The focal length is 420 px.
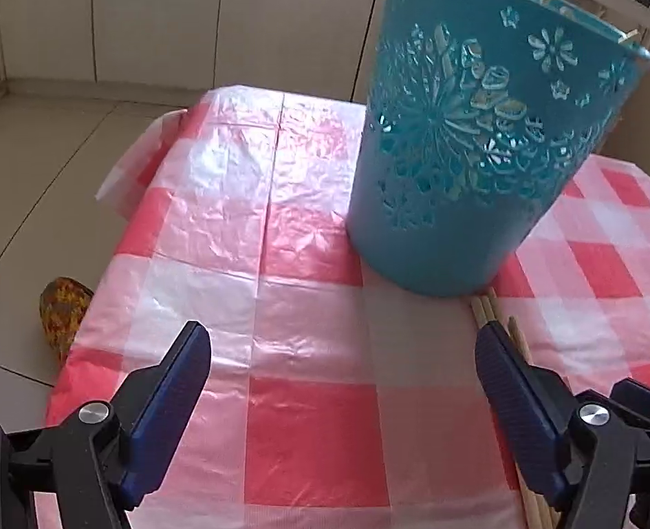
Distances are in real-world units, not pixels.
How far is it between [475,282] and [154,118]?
107.3 centimetres

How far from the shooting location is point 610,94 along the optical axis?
0.12 metres

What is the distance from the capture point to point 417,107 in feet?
0.52

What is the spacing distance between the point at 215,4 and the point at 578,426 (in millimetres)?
1082

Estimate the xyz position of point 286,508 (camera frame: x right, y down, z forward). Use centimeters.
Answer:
(-1.5, 9.2, 13.9)

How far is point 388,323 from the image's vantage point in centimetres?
20.9

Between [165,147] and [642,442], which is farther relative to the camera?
[165,147]

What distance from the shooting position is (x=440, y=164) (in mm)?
167

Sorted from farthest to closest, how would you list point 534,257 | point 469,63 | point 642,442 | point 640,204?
point 640,204 > point 534,257 > point 469,63 > point 642,442

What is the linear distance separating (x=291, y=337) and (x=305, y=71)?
3.155ft

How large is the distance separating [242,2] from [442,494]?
104.1 cm

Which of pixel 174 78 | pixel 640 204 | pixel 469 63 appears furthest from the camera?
pixel 174 78

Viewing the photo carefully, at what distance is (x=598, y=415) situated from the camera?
0.07 metres

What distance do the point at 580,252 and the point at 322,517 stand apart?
0.26 metres

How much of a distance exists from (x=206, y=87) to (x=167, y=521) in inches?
43.66

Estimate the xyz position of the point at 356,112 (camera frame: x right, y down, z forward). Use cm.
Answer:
(2.7, -13.1, 34.9)

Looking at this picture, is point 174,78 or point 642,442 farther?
point 174,78

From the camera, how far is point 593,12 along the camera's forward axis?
23.54 inches

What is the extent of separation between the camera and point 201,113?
0.30 m

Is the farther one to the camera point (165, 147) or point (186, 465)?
point (165, 147)

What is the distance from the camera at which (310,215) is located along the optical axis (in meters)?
0.25

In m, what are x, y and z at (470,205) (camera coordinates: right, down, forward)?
(0.062, -0.024, 0.173)

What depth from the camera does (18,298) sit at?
24.56 inches
